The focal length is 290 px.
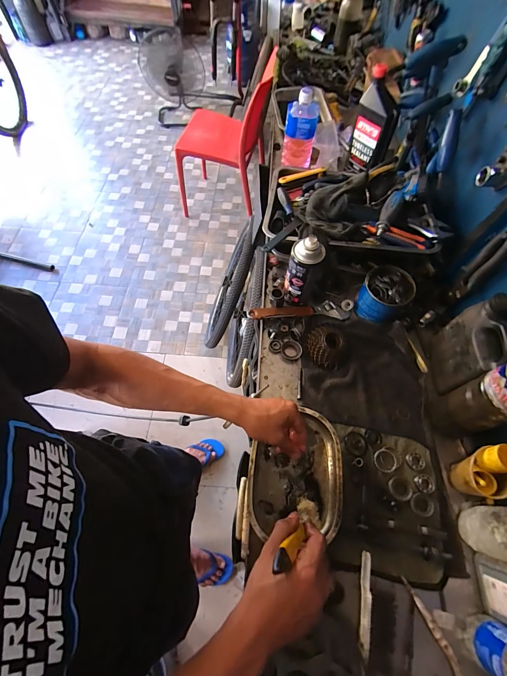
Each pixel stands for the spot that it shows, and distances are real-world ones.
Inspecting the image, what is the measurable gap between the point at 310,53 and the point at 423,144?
0.905 m

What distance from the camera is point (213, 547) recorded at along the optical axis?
115.1 cm

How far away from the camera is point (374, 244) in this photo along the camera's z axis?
647mm

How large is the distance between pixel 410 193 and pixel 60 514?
0.794 metres

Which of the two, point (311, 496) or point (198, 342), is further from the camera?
point (198, 342)

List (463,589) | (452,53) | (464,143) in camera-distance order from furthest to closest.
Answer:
(464,143) > (452,53) > (463,589)

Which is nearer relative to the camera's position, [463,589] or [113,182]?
[463,589]

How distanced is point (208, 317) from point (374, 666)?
57.16 inches

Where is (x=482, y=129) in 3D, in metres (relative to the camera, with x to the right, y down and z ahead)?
(0.475, -0.433, 0.604)

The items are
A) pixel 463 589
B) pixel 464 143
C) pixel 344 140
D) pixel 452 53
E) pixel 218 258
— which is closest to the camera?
pixel 463 589

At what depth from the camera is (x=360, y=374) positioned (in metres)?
0.616

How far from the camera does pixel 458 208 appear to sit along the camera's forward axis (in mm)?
659

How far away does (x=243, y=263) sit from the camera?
1245mm

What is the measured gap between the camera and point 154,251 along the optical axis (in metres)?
1.875

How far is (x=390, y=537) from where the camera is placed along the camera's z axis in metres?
0.487

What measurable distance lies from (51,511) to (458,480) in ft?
1.896

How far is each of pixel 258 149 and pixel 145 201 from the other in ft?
3.252

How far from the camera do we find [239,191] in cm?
216.2

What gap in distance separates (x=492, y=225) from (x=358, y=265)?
0.254m

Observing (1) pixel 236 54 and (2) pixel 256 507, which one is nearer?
(2) pixel 256 507

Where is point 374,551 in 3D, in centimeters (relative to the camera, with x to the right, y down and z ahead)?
(19.8, 34.9, 48.1)

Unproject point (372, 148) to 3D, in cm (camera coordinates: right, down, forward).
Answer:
(32.0, -51.0, 78.5)

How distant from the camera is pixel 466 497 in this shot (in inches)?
20.22
